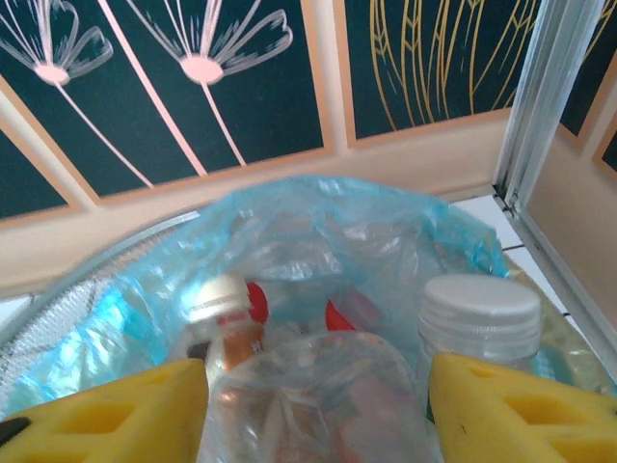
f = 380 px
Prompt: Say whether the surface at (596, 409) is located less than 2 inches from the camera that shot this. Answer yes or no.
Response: no

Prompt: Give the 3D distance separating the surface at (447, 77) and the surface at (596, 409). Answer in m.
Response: about 0.460 meters

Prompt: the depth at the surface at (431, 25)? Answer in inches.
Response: about 15.8 inches

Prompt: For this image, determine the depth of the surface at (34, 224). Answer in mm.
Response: about 523 millimeters

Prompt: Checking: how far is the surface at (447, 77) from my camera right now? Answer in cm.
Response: about 45.0 centimeters

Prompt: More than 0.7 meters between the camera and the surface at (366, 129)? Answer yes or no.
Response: no

